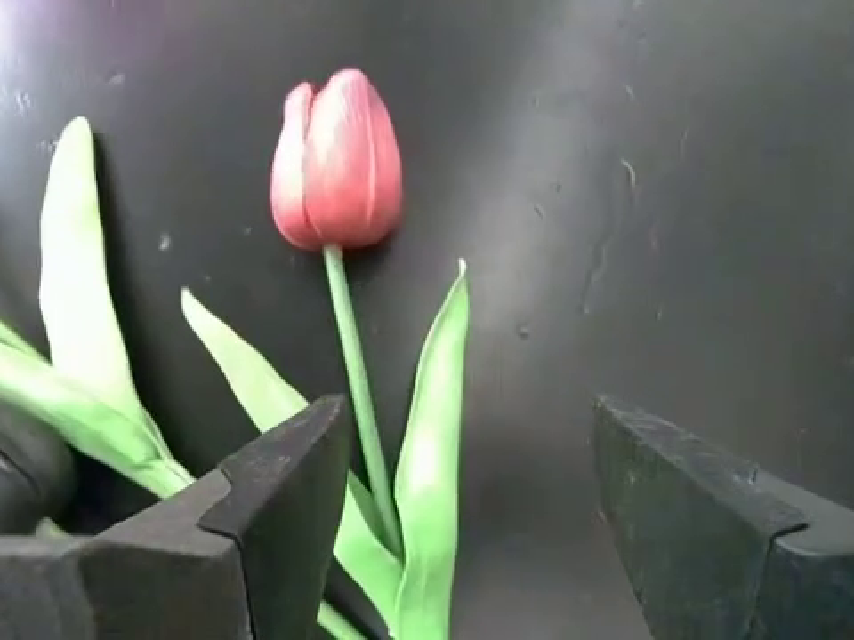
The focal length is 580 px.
- Does the red tulip at (335, 162) appear on the right-hand side relative to the gripper? (yes/no)
- No.
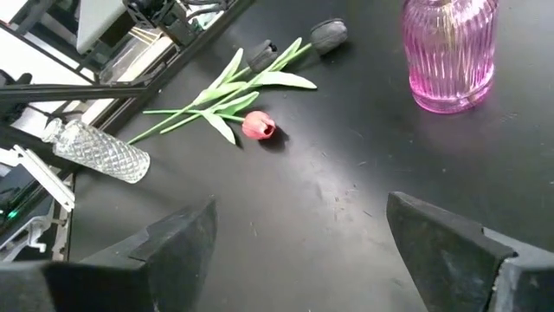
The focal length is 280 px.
- Does the vase at (450, 52) appear on the right-hand side relative to the gripper? (yes/no)
- Yes.
